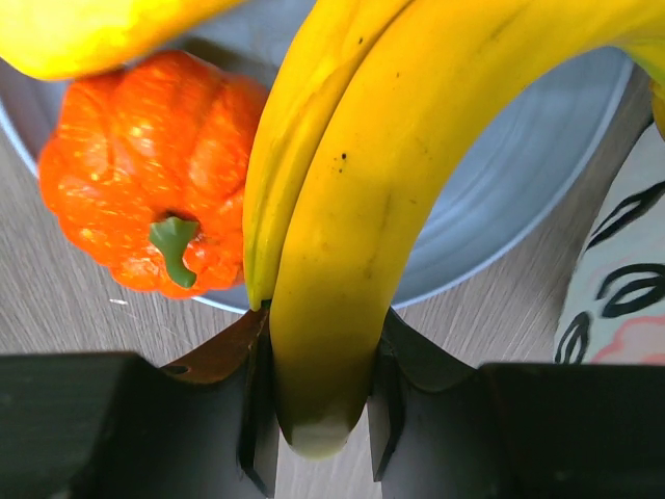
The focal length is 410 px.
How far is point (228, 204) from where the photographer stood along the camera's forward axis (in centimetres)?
11.1

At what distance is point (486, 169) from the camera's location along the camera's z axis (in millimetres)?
179

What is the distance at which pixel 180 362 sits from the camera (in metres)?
0.080

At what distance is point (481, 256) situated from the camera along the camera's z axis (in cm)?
17.8

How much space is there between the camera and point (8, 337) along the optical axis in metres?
0.224

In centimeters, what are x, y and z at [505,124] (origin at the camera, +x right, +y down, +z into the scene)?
(7.0, -5.1, 16.6)

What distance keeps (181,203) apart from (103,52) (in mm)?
40

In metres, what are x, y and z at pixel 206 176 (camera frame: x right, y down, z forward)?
(-0.034, -0.020, 0.109)

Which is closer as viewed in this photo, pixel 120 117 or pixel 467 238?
pixel 120 117

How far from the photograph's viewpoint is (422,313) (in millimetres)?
237

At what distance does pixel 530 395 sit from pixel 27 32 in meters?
0.123

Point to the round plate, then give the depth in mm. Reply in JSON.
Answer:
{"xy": [520, 199], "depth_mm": 172}

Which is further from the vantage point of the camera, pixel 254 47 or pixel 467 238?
pixel 467 238

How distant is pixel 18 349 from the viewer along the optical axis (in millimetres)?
231

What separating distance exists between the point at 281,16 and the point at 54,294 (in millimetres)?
177

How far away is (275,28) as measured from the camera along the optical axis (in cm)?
13.5

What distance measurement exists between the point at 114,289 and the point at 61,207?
0.106 metres

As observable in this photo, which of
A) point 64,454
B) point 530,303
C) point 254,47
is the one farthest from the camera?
point 530,303

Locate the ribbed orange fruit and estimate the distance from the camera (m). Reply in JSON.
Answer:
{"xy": [157, 177], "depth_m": 0.107}
